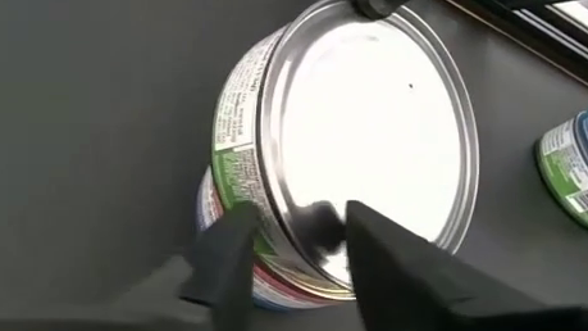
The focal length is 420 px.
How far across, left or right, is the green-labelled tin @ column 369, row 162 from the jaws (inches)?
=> 0.9in right.
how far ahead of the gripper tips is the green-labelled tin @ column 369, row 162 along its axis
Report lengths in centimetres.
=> 1.6cm.
